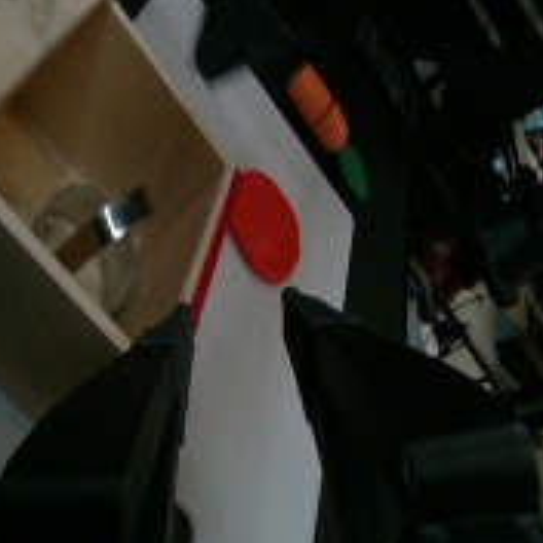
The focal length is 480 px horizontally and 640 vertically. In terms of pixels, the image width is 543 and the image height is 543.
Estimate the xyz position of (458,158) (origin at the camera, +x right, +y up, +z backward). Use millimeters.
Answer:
(324, 148, -863)

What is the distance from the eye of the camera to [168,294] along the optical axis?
0.224m

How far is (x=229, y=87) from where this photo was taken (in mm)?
436

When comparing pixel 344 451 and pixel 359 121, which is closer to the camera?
pixel 344 451

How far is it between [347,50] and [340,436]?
60.6 centimetres

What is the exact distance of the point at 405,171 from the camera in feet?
2.252

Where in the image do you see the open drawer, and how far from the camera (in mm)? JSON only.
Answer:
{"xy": [20, 177], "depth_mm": 254}

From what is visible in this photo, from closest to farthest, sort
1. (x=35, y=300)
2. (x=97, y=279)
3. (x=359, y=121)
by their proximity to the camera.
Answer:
(x=35, y=300) → (x=97, y=279) → (x=359, y=121)

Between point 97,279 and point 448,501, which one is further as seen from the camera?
point 97,279

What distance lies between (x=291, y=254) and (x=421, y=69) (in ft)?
1.823

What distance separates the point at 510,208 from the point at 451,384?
77.8 cm

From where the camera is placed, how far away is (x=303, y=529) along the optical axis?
35.2 cm

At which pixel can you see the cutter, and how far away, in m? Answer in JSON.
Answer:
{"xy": [100, 226], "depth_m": 0.207}

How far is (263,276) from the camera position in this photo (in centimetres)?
38.8

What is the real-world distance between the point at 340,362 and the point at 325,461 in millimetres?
27

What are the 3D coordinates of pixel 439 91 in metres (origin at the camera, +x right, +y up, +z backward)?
(0.303, 0.245, -0.885)

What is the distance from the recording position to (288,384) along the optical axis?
1.257 ft

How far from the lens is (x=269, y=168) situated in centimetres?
44.8

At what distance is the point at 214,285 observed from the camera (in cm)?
35.4
